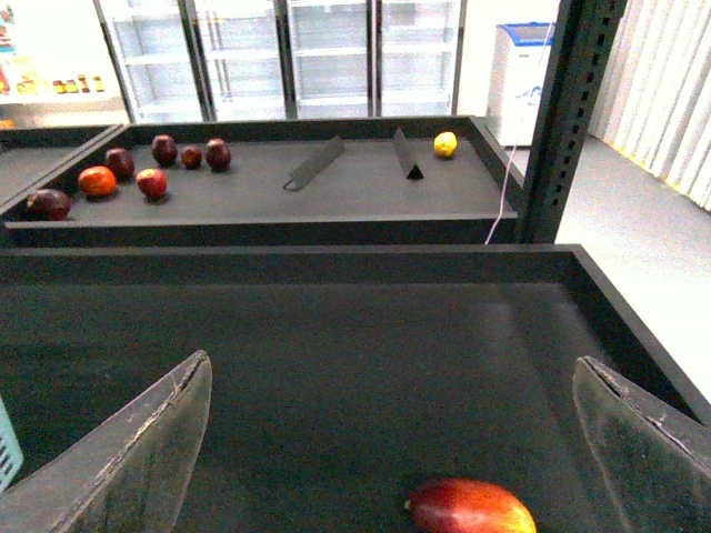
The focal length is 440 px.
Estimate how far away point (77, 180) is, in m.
1.214
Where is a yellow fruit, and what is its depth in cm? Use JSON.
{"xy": [446, 143], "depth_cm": 131.0}
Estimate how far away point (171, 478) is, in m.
0.084
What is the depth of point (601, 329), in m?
0.682
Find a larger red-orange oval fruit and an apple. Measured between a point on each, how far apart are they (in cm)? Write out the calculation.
Larger red-orange oval fruit: pixel (446, 504), depth: about 44.7 cm
Apple: pixel (151, 180), depth: about 114.1 cm
Gap in the image plane: about 78.1 cm
Depth gap = 114.1 - 44.7 = 69.4 cm
Total distance = sqrt(gap in the image plane^2 + depth gap^2) = sqrt(78.1^2 + 69.4^2) = 104.5 cm
